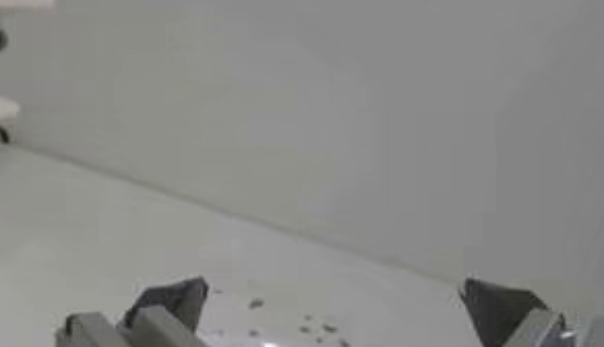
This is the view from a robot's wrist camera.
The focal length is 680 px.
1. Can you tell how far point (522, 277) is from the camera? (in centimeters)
I'd estimate 60.3 centimeters.
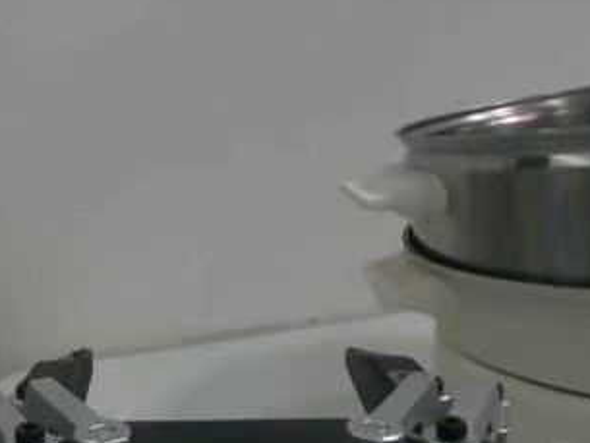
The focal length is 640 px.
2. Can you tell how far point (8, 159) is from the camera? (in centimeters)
I'd estimate 65.7 centimeters.
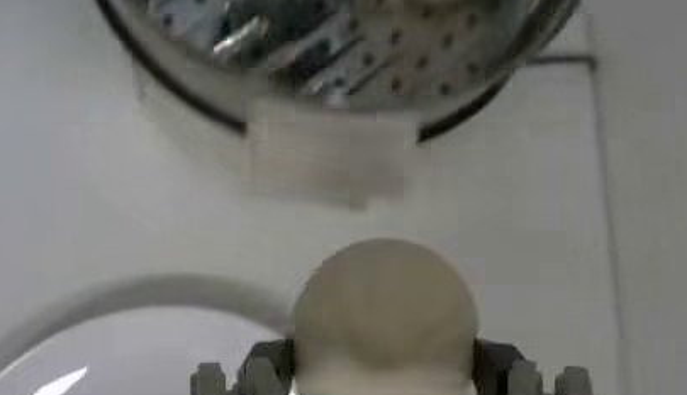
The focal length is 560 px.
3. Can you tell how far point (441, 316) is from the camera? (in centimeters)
I'd estimate 20.9 centimeters.
